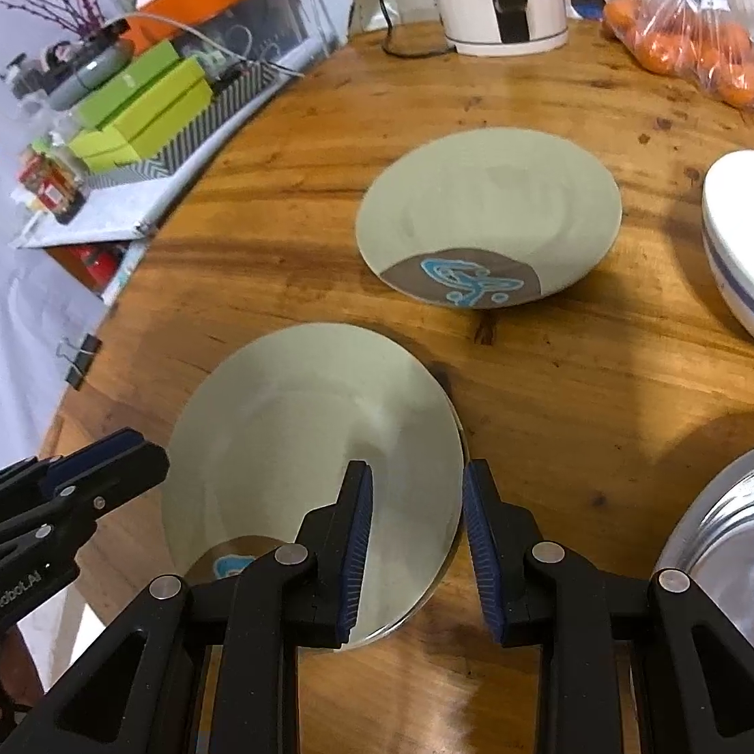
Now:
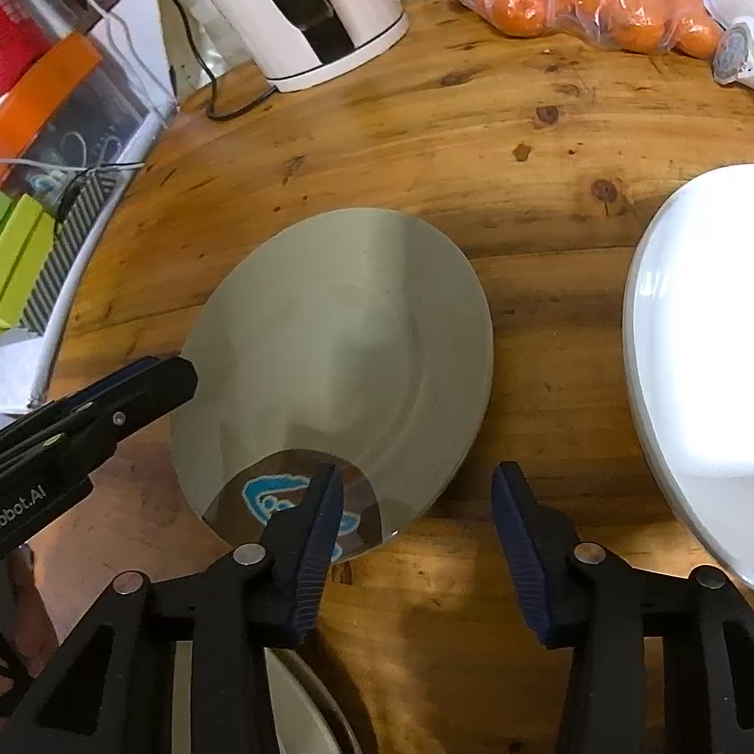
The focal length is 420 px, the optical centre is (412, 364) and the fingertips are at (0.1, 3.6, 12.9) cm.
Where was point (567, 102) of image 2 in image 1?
[678, 121]
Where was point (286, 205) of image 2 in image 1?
[468, 121]
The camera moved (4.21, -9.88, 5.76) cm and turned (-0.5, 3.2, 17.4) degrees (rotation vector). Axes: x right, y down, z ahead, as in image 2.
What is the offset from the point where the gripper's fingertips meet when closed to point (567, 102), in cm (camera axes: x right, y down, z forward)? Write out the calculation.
Match in image 1: (678, 121)
Lens distortion: too large to triangulate
Depth by eye ≈ 18.8 cm
Right of the camera ≈ 8.6 cm
Down from the camera ≈ -14.5 cm
Offset = (right, down, depth) − fingertips = (8.6, -14.5, 18.8) − (0.1, 3.6, 12.9) = (8.5, -18.1, 5.9) cm
Is that point where the fingertips would close? no
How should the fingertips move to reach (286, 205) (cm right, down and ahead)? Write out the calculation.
Match in image 1: (468, 121)
Lens distortion: too large to triangulate
Depth by eye ≈ 22.8 cm
Right of the camera ≈ -7.4 cm
Down from the camera ≈ -9.4 cm
Offset = (right, down, depth) − fingertips = (-7.4, -9.4, 22.8) − (0.1, 3.6, 12.9) = (-7.5, -13.0, 9.9) cm
Is that point where the fingertips would close? no
